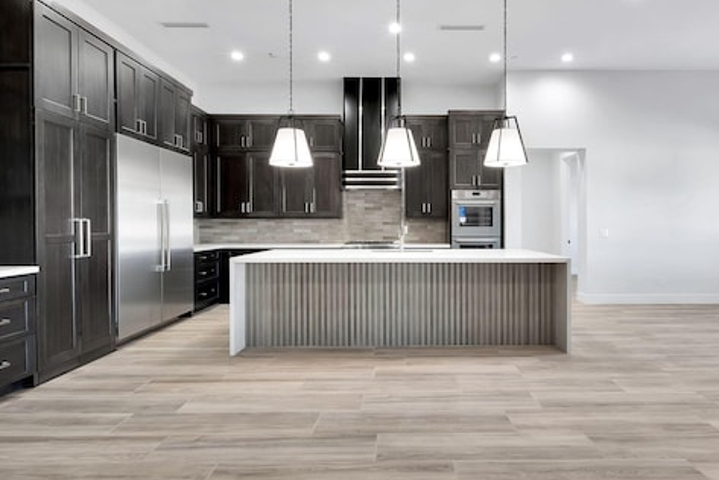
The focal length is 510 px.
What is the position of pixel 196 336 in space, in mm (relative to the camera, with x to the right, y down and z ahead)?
(-1574, 939, 5167)

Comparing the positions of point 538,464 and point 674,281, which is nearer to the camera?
point 538,464

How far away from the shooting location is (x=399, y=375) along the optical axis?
12.1 ft

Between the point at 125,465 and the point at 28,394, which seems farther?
the point at 28,394

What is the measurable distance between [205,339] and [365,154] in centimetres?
346

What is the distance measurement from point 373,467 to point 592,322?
4.09 meters

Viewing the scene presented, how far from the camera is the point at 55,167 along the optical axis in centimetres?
376

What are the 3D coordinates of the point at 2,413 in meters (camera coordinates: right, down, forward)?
(-2.05, 1.00, 3.17)

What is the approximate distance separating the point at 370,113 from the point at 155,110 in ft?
9.84

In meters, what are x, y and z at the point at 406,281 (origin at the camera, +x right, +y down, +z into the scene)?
(0.43, 0.37, 4.51)

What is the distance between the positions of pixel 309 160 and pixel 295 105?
3.93 meters

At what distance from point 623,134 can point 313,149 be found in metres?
4.32

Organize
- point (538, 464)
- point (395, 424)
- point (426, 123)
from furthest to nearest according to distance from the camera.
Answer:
1. point (426, 123)
2. point (395, 424)
3. point (538, 464)

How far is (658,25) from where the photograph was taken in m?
5.10

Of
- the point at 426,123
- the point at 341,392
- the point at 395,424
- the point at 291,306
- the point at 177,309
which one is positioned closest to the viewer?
the point at 395,424

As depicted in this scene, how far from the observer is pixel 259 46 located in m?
6.12

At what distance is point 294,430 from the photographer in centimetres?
277

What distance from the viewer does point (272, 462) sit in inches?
95.1

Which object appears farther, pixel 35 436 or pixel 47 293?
pixel 47 293

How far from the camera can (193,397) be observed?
11.1ft

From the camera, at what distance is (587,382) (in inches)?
136

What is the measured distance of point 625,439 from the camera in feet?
8.21

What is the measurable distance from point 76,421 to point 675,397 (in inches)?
140
